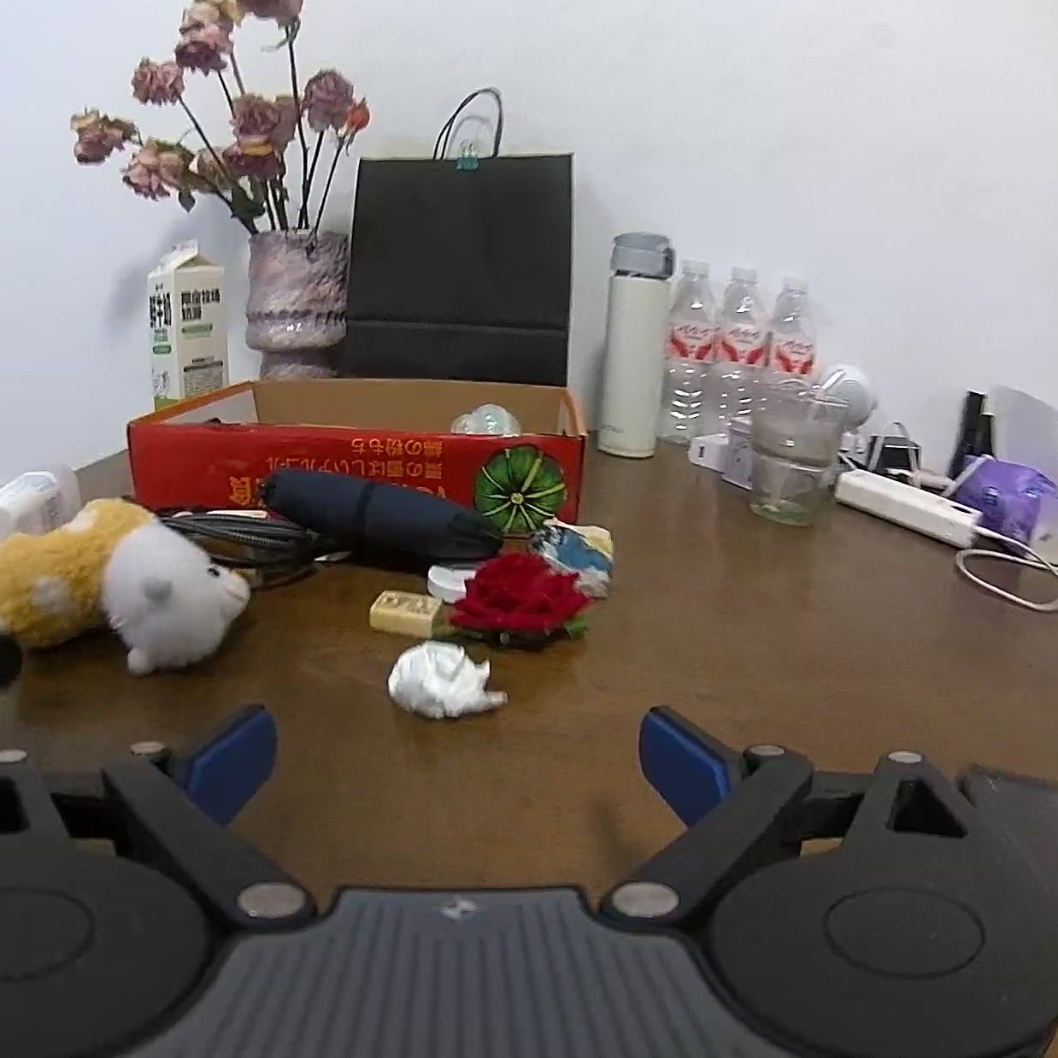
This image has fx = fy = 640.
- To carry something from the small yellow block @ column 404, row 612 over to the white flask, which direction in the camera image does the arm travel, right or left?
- Right
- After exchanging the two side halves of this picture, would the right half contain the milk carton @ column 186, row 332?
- Yes
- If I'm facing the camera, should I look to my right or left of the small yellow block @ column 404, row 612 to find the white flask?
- Left
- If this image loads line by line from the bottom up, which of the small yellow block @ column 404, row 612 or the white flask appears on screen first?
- The small yellow block
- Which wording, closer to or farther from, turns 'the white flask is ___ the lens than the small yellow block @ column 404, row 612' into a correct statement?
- Farther from
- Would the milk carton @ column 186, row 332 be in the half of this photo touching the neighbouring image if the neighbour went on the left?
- Yes
